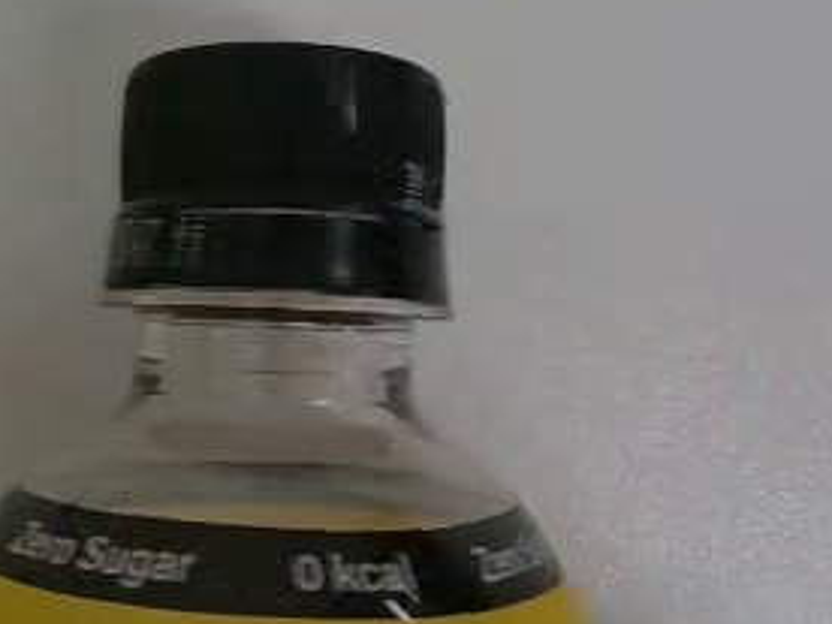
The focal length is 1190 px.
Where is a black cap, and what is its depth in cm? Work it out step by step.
Position in the image: (245, 164)
Endpoints: (121, 164), (440, 179)
Span in pixels = sqrt((440 - 121)**2 + (179 - 164)**2) = 319 px
True span ~ 3.0 cm
Distance from the camera = focal length * true span / span in pixels = 1190 * 3.0 / 319 = 11.2 cm
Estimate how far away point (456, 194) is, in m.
0.145
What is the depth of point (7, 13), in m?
0.146
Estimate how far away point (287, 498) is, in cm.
10.4
